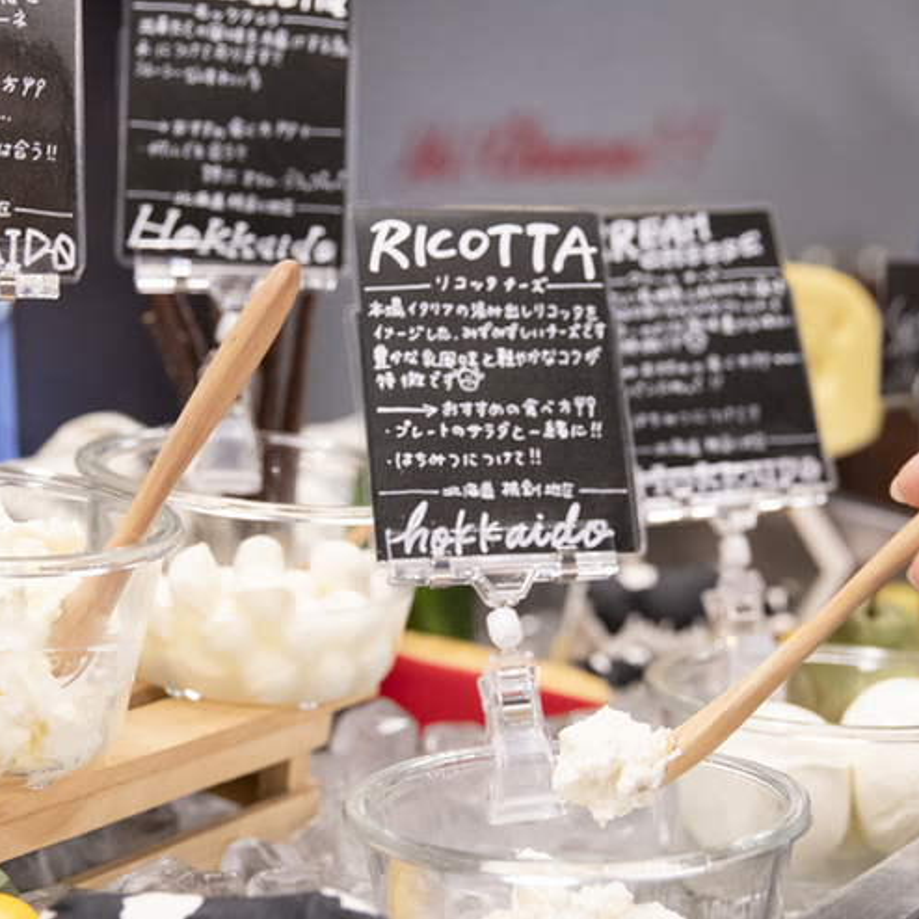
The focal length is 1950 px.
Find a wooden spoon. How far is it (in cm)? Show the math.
Pixel: (175, 458)
Edge pixels: (56, 674), (294, 261)
Size in pixels = sqrt((294 - 56)**2 + (674 - 261)**2) = 477 px
True size ~ 15.7 cm
Distance from the camera = focal length * true size / size in pixels = 1950 * 15.7 / 477 = 64.2 cm
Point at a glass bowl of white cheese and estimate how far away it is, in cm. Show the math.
Pixel: (572, 895)
Edge pixels: (386, 910), (784, 877)
Size in pixels = sqrt((784 - 386)**2 + (910 - 877)**2) = 399 px
True size ~ 11.9 cm
Distance from the camera = focal length * true size / size in pixels = 1950 * 11.9 / 399 = 58.2 cm
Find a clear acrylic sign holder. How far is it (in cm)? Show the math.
Pixel: (512, 668)
Edge pixels: (501, 557), (525, 821)
Size in pixels = sqrt((525 - 501)**2 + (821 - 557)**2) = 265 px
True size ~ 9.1 cm
Distance from the camera = focal length * true size / size in pixels = 1950 * 9.1 / 265 = 67.0 cm
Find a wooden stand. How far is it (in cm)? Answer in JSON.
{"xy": [160, 778], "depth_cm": 70.0}
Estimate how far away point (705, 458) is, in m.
0.856
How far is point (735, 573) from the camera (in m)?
0.842
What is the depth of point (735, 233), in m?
0.878
